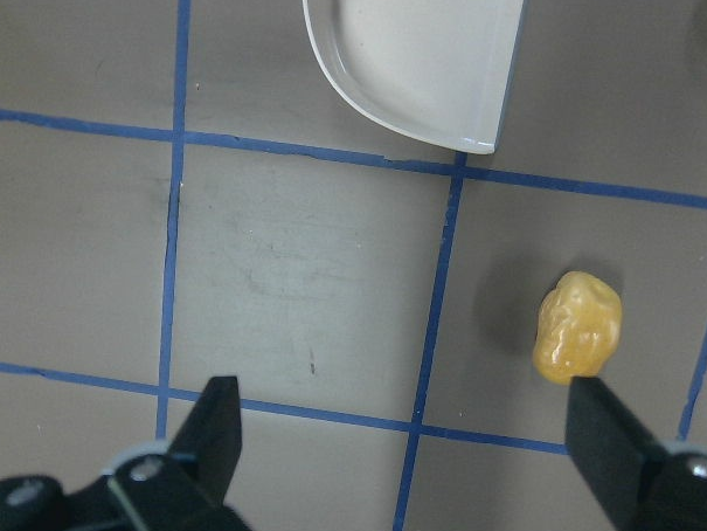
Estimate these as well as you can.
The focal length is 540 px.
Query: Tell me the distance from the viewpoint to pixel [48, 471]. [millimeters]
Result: About 506 millimeters
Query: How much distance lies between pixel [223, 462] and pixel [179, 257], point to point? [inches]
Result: About 14.5 inches
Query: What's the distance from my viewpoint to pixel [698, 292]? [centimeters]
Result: About 45.6 centimeters
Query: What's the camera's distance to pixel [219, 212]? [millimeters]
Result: About 463 millimeters
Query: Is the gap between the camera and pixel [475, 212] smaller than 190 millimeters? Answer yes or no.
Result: No
